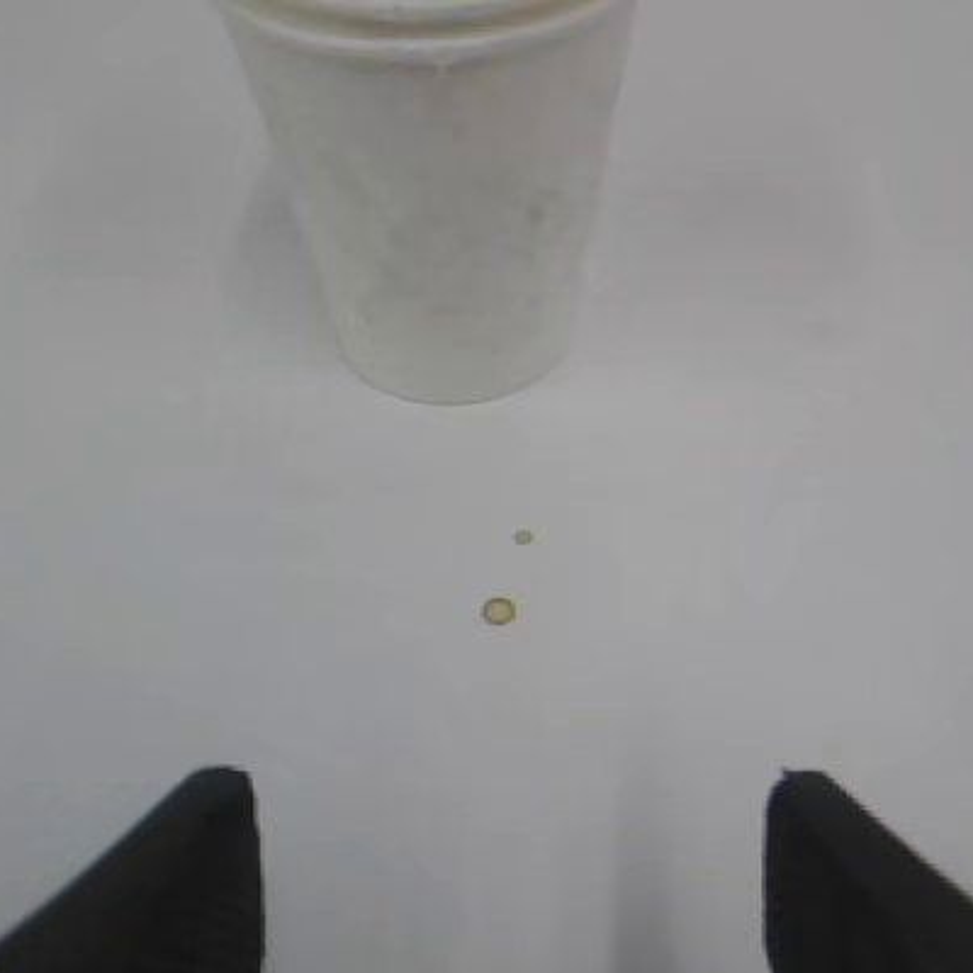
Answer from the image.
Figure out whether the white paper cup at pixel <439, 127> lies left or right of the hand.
Left.
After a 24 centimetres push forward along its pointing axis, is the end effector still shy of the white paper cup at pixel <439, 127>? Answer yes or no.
No.
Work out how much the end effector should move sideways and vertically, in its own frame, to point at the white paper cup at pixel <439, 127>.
Left 1.2 centimetres, up 6.6 centimetres.
